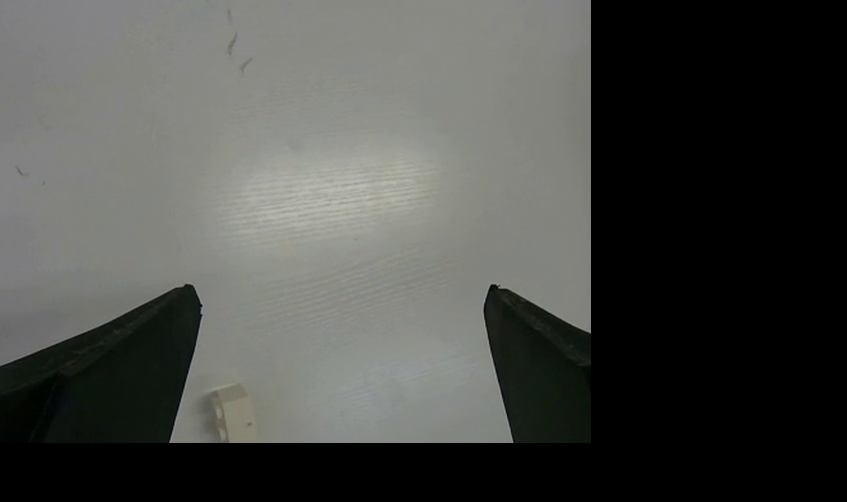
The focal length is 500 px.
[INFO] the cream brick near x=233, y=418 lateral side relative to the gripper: left
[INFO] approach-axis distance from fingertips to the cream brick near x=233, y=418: 4.5 cm
